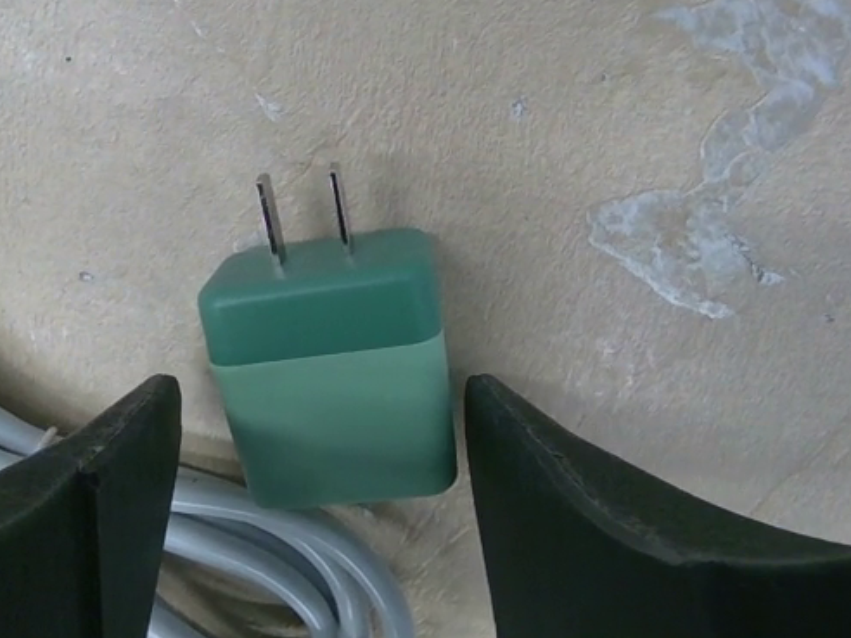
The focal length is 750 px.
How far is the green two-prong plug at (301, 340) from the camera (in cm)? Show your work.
Physical size: about 3.9 cm
Edges: (208, 352), (441, 323)
Apparent size = sqrt((441 - 208)^2 + (352 - 323)^2) = 235 px
Depth = focal length * physical size / apparent size = 750 * 3.9 / 235 = 12.4 cm
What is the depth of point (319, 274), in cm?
12.3
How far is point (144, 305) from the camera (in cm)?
15.7
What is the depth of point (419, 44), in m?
0.134
